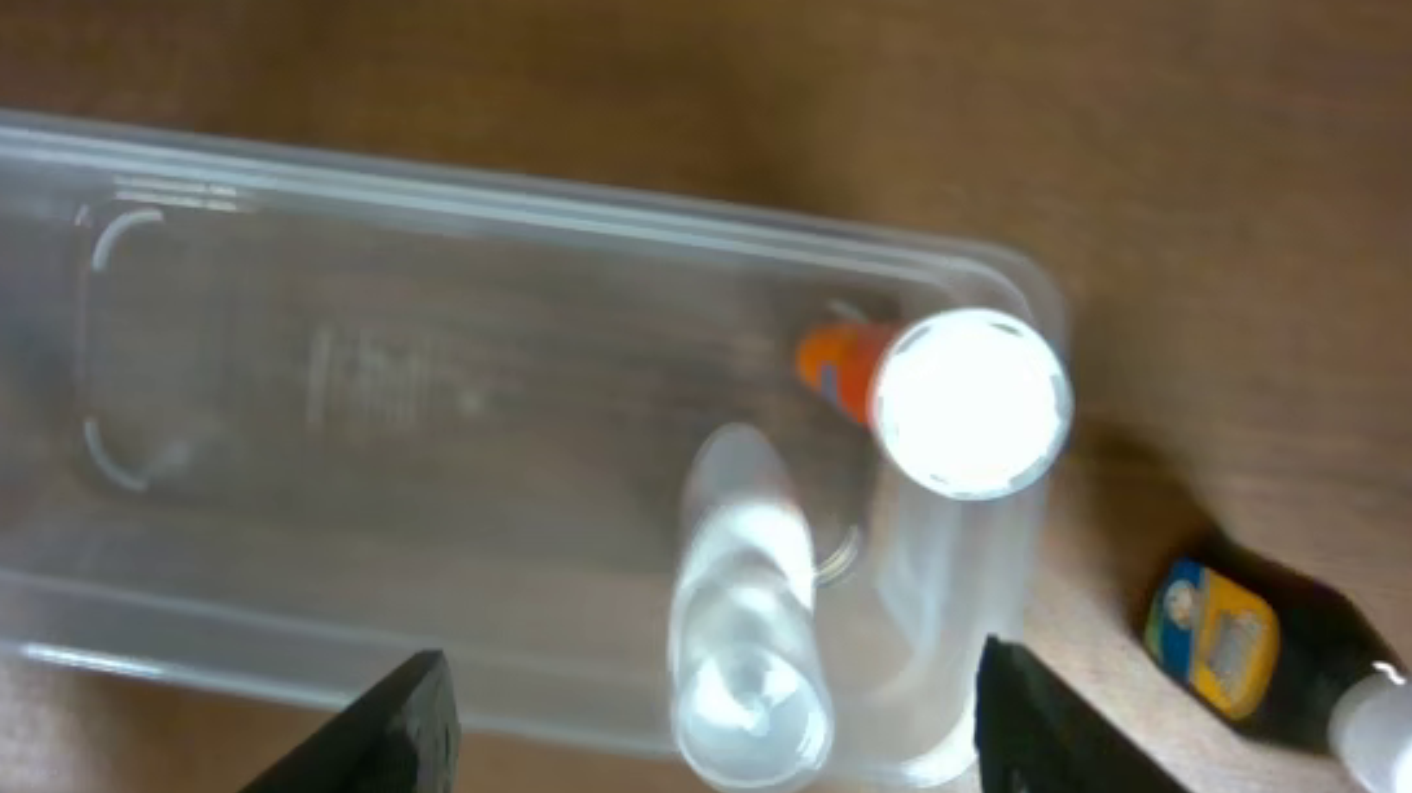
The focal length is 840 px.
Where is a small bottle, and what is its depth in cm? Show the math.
Pixel: (1257, 636)
Edge pixels: (1314, 752), (1377, 632)
Size in the image = sqrt((1377 - 1314)**2 + (752 - 632)**2) = 136 px
Real size ~ 3.6 cm
Depth = focal length * real size / size in the image = 840 * 3.6 / 136 = 22.2 cm
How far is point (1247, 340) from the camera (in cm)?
28.8
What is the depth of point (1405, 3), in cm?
27.5
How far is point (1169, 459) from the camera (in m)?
0.294
